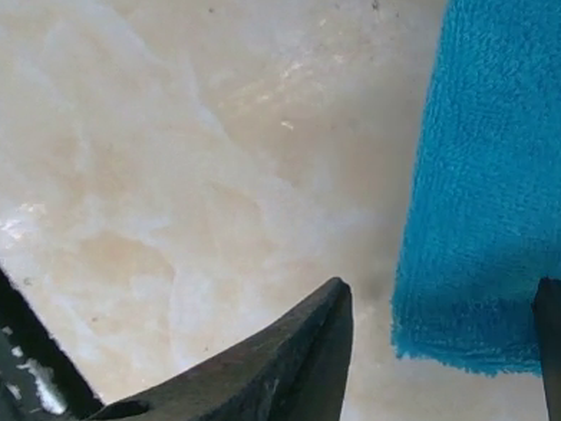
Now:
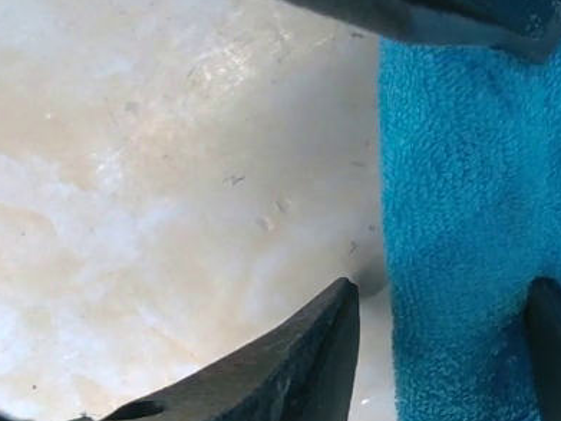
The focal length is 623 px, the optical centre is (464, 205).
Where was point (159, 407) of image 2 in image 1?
on the gripper
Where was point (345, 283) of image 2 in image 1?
on the gripper
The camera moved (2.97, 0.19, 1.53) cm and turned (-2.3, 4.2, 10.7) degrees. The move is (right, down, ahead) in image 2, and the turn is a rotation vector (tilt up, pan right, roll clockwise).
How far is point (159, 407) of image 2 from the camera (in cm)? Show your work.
Match in image 1: it moves with the camera, so can't triangulate
Depth by eye ≈ 7.4 cm
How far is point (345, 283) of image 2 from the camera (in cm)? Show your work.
Match in image 1: it moves with the camera, so can't triangulate
Depth by eye ≈ 13.7 cm
